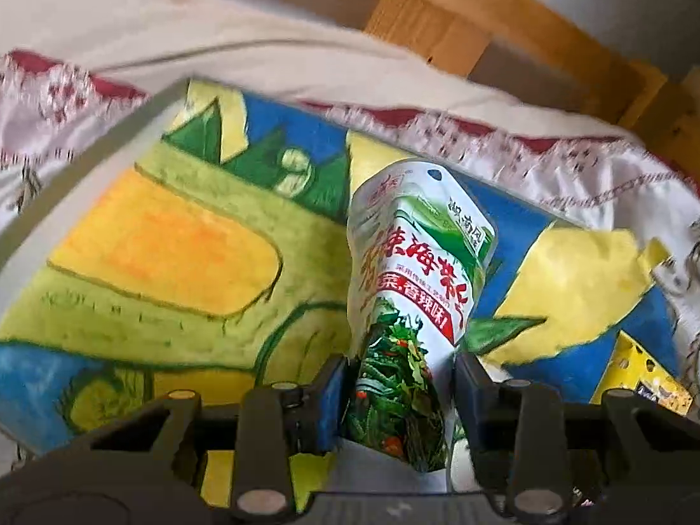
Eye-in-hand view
Please say whether the green-and-white seaweed snack pouch is too wide for gripper fingers that open to 9 cm. Answer in JSON. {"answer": false}
What is the camera-frame offset (left/right, up/down, forward/back) of the cracker packet at 648,379 relative to the green-and-white seaweed snack pouch at 420,267? Use centimetres. Use signs: + is left and down and forward. Answer in JSON. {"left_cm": -10.3, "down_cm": 5.1, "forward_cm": 1.7}
To get the cracker packet over to the shallow box at 51,216, would it have to go right or left in the image? Answer in JSON. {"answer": "left"}
vertically in the picture, does the shallow box at 51,216 go down or up to reach the cracker packet? Answer in JSON. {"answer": "down"}
